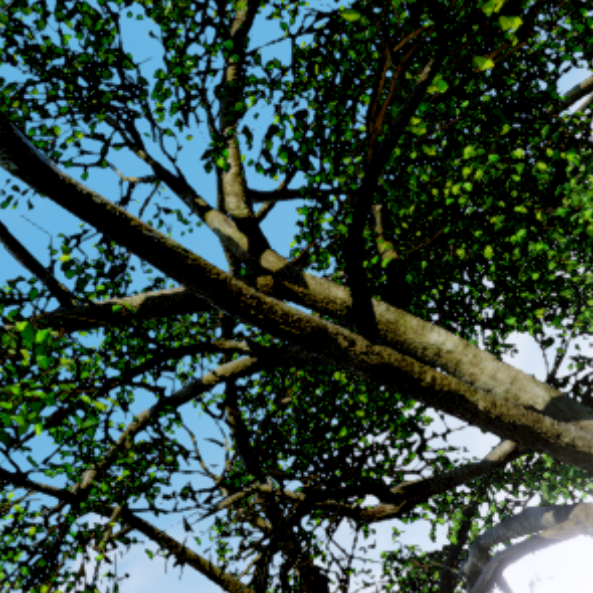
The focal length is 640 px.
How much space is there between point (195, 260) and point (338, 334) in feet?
4.01

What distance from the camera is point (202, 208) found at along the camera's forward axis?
349 inches

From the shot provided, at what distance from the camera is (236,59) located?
6.81m

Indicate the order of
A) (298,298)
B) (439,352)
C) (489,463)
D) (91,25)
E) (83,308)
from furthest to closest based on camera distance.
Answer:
(91,25), (83,308), (298,298), (439,352), (489,463)

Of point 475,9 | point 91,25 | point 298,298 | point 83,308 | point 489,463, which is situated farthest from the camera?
point 91,25

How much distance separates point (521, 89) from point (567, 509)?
195 inches

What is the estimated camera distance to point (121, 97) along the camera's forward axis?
28.7ft

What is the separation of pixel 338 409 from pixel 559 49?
594cm

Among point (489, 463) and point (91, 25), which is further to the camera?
point (91, 25)

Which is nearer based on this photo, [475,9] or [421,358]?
[475,9]

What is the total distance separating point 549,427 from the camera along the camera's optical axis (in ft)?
17.1

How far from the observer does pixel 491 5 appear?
499cm

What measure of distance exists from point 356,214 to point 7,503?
33.8ft

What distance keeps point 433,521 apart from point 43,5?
355 inches

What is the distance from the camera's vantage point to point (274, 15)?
424 inches

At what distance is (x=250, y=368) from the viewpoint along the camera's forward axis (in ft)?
28.1

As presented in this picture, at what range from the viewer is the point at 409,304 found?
10657mm

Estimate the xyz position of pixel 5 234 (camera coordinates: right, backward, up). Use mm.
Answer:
(-3456, -7954, 704)

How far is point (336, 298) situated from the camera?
23.4ft

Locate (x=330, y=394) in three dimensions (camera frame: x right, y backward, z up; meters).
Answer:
(0.56, -10.15, -1.60)

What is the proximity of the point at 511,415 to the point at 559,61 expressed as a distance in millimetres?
5420

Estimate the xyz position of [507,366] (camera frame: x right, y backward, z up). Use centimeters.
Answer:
(213, -633, -72)

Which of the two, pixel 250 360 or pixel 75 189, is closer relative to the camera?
pixel 75 189
